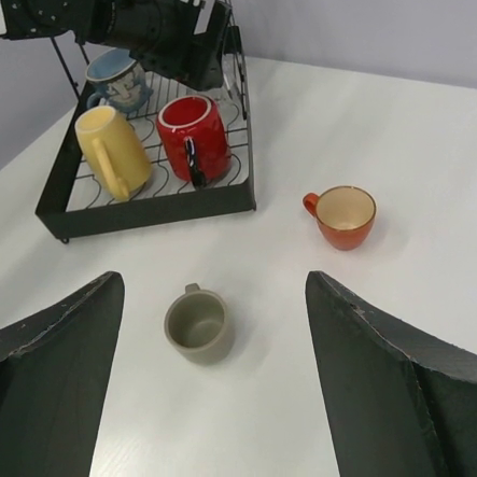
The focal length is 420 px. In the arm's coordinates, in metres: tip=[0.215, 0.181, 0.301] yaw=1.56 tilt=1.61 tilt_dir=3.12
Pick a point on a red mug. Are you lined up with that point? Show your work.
Red mug: pixel (188, 122)
Where the gripper would land, going straight down: (293, 467)
Error right in the picture ≈ -0.078 m
Error up in the picture ≈ 0.367 m
Picture right, in the arm's axes = (cos(yaw), sin(yaw)) = (cos(1.56), sin(1.56)) = (0.011, 1.000)
Picture up, in the arm's axes = (-sin(yaw), cos(yaw)) = (-1.000, 0.011)
Move = error right × picture right + error up × picture up = -0.078 × (0.011, 1.000) + 0.367 × (-1.000, 0.011) = (-0.368, -0.074) m
Target = tip + move = (0.215, 0.181) + (-0.368, -0.074) = (-0.153, 0.107) m
Length of the move = √((-0.368)² + (-0.074)²) = 0.375 m
Lined up (within 0.02 m)? 0.375 ≥ 0.02, so no
